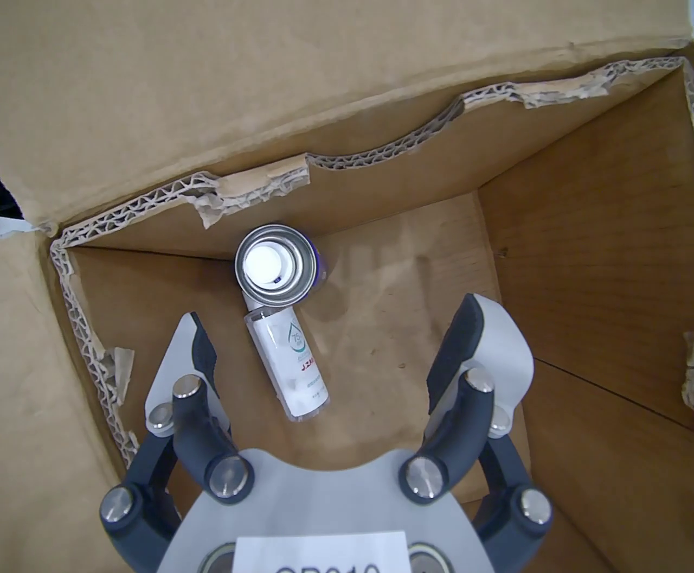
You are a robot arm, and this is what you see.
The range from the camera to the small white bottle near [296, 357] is 19cm.
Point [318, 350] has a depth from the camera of 24cm.
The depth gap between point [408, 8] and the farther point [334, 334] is 17cm.
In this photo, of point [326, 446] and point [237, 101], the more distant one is point [326, 446].
